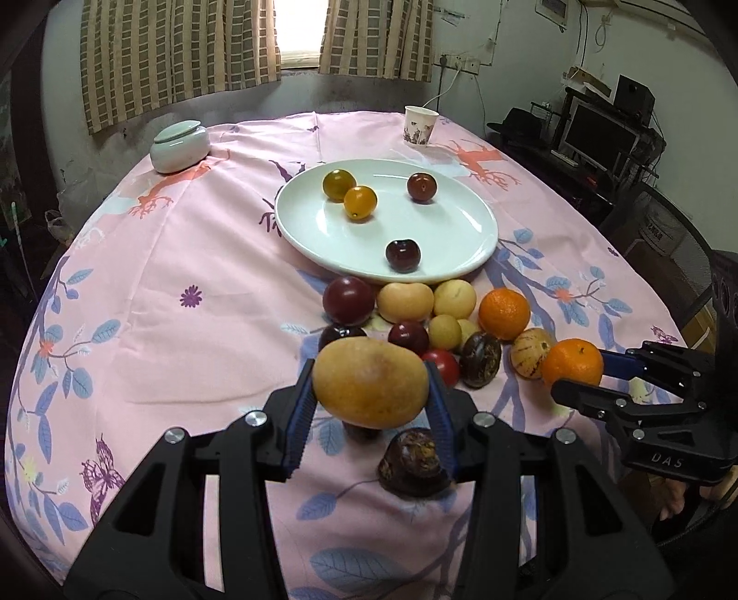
the spot at 515,395 depth beyond the spot at 396,398: 105mm
lens-to-spot at 271,274 distance: 264mm
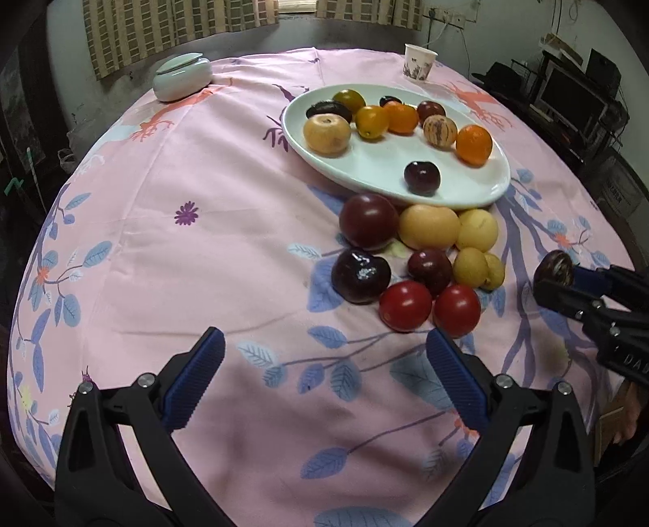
the spot at 504,212 depth beyond the spot at 199,311: 60mm
lens-to-spot at 187,260 distance: 172mm
